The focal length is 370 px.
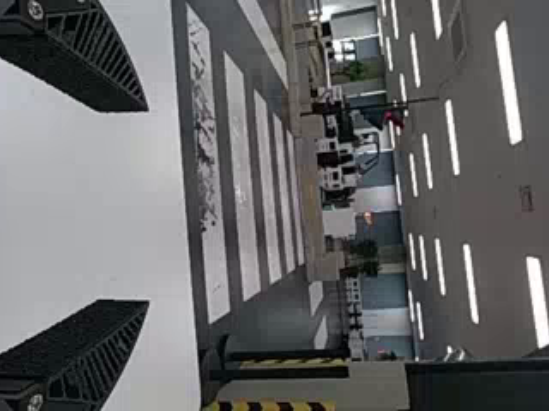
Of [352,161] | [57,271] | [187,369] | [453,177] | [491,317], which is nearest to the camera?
[57,271]

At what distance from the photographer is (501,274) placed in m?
4.565

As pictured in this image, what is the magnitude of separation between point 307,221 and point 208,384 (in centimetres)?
489.8

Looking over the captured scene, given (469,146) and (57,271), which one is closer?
(57,271)

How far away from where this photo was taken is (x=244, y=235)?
3.392 metres

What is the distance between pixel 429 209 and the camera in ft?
28.919

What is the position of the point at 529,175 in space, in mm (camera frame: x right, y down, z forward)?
(2490, -294, 3572)

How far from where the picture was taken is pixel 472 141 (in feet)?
17.080

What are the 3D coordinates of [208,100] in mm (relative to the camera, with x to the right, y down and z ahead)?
(-507, -814, 2873)

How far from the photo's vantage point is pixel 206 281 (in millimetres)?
2525

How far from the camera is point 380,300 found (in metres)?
14.357

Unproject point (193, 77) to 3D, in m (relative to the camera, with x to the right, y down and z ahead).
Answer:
(-0.572, -0.901, 2.623)

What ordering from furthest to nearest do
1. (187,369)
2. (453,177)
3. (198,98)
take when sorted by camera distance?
(453,177), (198,98), (187,369)

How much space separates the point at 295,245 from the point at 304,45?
152.12 inches

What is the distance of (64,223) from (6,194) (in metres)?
0.071

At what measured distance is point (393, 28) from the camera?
36.324 ft

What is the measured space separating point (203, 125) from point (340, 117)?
24.852 ft

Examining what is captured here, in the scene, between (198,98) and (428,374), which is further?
(198,98)

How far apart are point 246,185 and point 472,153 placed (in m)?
3.559

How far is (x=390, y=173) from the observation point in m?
14.173

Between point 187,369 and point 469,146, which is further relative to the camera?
point 469,146

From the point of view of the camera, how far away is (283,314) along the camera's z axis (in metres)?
4.594

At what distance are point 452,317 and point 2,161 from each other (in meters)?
8.426
